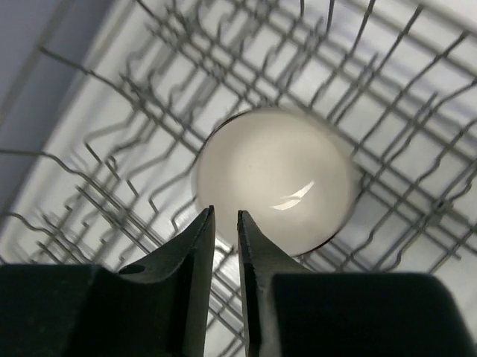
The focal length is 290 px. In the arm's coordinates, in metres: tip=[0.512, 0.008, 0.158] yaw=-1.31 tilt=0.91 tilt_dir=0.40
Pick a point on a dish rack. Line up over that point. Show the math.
Dish rack: at (383, 71)
Going straight down, the gripper lands at: (257, 201)
Error right in the image ≈ 0.112 m
Error up in the image ≈ 0.117 m
Image right, in the arm's axes = (cos(yaw), sin(yaw)) = (cos(-1.31), sin(-1.31)) = (0.258, -0.966)
Image up, in the arm's axes = (-sin(yaw), cos(yaw)) = (0.966, 0.258)
Move = error right × image right + error up × image up = 0.112 × (0.258, -0.966) + 0.117 × (0.966, 0.258) = (0.142, -0.078) m
Target = tip + move = (0.512, 0.008) + (0.142, -0.078) = (0.654, -0.070) m
Distance to move = √(0.142² + (-0.078)²) = 0.162 m
Lined up before moving (within 0.02 m)? 0.162 ≥ 0.02, so no
